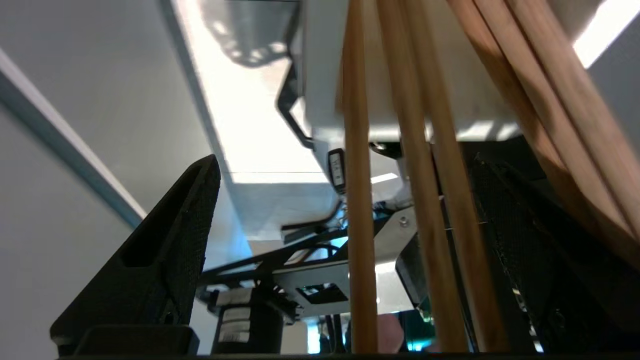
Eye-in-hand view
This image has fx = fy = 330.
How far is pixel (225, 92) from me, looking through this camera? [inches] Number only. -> 31.6
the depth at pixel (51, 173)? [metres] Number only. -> 0.325
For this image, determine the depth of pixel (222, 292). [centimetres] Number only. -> 41.1
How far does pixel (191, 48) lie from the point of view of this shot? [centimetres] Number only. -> 69.9
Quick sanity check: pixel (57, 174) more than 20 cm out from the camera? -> Yes
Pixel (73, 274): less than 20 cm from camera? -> No
